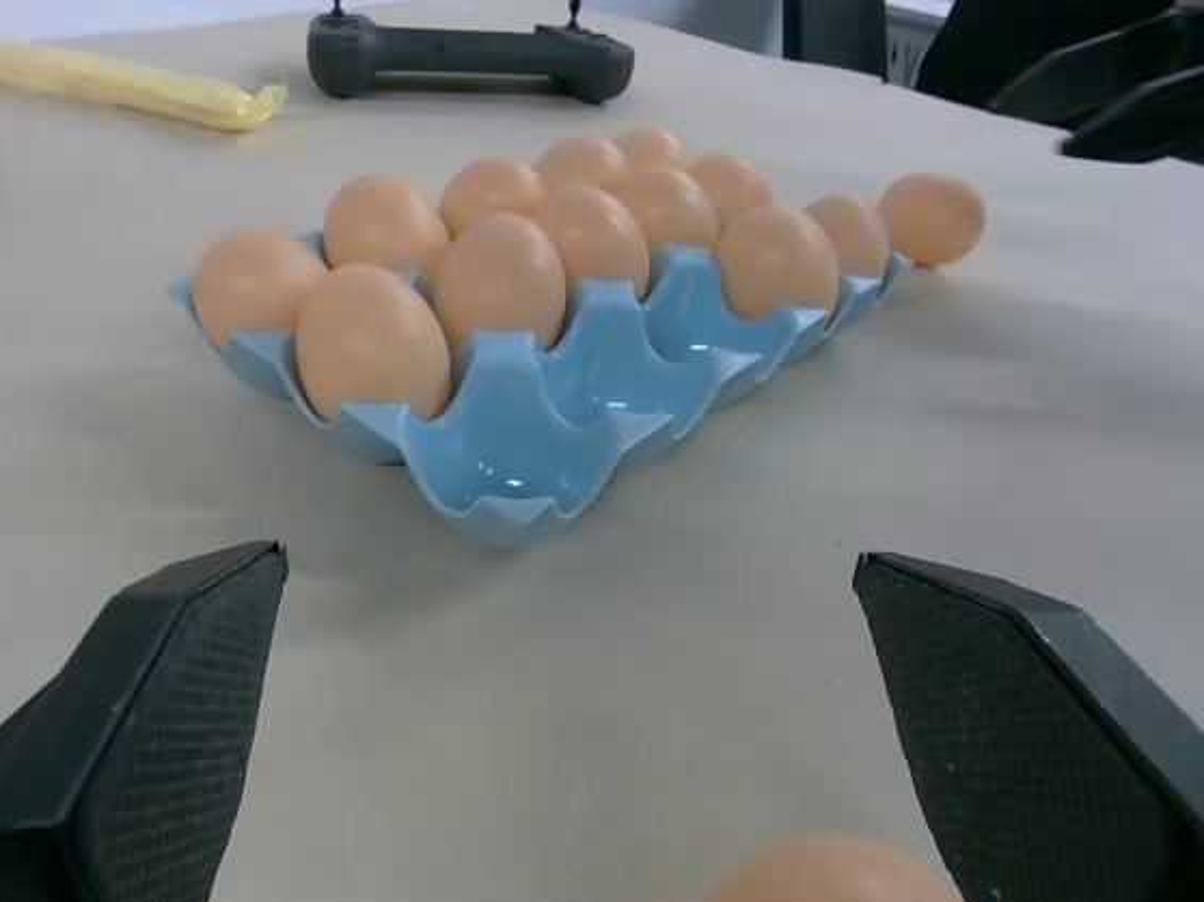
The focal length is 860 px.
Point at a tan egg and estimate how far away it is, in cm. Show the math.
Pixel: (501, 279)
Opposite edges: (436, 283), (563, 280)
Apparent size = sqrt((563 - 436)^2 + (283 - 280)^2) = 127 px
Actual size: about 3.4 cm
Distance = focal length * actual size / apparent size = 860 * 3.4 / 127 = 23.0 cm
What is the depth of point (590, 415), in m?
0.22
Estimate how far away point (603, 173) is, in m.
0.28
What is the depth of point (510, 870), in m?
0.14
